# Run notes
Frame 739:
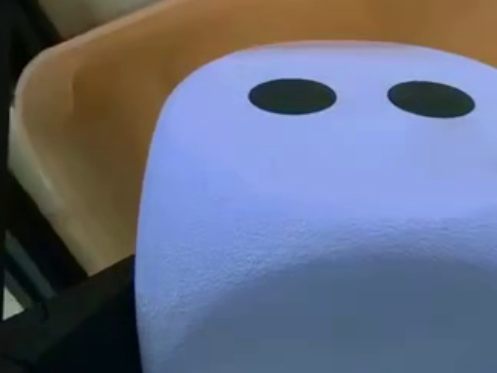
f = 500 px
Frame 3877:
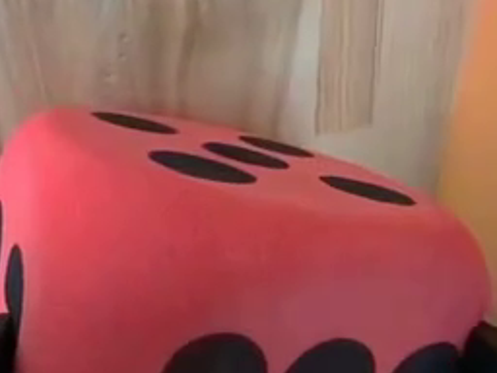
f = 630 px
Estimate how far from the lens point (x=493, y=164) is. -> 14.8 cm
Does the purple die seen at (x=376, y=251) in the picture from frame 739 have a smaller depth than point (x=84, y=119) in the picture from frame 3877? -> yep
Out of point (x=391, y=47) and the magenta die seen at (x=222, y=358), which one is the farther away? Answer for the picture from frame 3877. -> point (x=391, y=47)
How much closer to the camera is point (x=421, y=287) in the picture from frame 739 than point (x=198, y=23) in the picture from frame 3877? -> 5.0 cm
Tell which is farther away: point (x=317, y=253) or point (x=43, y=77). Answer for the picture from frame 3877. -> point (x=43, y=77)
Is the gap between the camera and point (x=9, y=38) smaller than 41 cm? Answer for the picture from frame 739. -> yep
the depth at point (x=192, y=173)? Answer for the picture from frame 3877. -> 8.6 cm
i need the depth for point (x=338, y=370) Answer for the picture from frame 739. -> 7.7 cm
